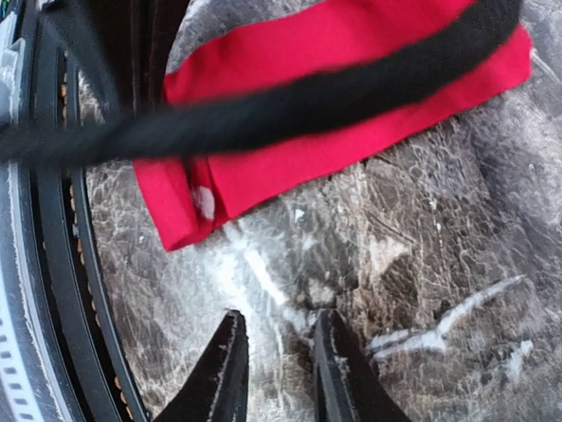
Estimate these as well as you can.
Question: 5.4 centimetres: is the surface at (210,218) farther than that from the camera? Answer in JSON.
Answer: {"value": true}

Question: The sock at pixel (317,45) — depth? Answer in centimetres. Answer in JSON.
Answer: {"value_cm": 12.7}

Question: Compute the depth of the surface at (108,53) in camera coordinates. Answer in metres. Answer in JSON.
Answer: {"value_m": 0.079}

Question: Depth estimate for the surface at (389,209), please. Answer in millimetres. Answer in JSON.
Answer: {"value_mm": 120}

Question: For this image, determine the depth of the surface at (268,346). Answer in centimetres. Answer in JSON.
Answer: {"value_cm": 12.2}

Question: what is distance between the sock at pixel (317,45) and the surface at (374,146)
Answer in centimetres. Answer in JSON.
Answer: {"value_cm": 5.1}

